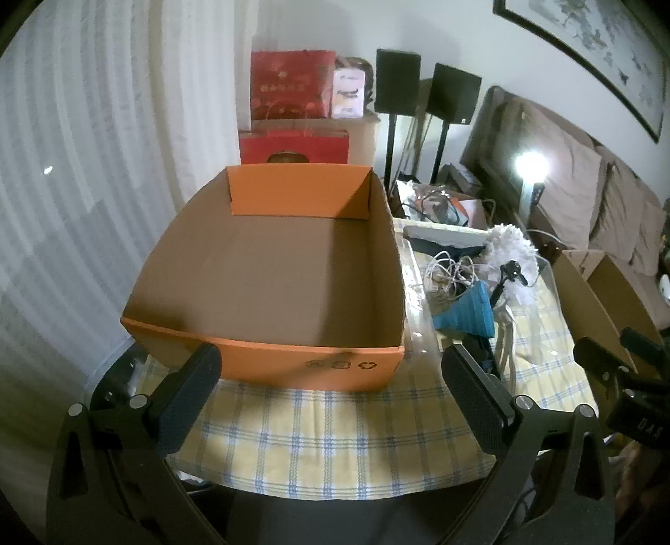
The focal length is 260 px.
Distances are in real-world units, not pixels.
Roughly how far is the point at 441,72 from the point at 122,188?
39.80 inches

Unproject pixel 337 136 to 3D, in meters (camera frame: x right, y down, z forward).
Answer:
(0.007, -0.345, 0.606)

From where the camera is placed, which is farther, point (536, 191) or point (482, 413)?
point (536, 191)

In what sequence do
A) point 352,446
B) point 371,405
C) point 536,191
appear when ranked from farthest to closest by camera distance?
point 536,191 → point 371,405 → point 352,446

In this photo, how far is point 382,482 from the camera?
0.171 metres

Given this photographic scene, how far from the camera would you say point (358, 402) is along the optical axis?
22.8 centimetres

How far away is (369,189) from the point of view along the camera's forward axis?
39.0cm

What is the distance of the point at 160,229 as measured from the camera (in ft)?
1.316

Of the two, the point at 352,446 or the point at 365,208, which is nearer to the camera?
the point at 352,446

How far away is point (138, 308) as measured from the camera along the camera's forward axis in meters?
0.196

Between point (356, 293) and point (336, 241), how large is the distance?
102 mm

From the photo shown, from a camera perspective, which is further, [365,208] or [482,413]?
[365,208]

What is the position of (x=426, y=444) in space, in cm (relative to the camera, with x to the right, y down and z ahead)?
(8.6, 16.0, 19.6)

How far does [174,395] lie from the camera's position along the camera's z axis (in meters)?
0.064

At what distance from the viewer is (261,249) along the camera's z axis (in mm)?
370

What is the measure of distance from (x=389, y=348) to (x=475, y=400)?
9.8 centimetres

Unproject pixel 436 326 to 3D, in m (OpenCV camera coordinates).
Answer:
(0.120, 0.063, 0.290)

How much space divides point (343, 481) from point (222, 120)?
1.972 ft

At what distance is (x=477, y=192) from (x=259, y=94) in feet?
2.770

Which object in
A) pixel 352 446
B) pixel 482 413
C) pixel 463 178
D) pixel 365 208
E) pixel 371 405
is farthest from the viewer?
pixel 463 178

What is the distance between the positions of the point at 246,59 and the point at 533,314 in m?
0.833

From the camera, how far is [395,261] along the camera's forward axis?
0.237 metres

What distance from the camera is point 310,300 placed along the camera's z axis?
0.310 metres
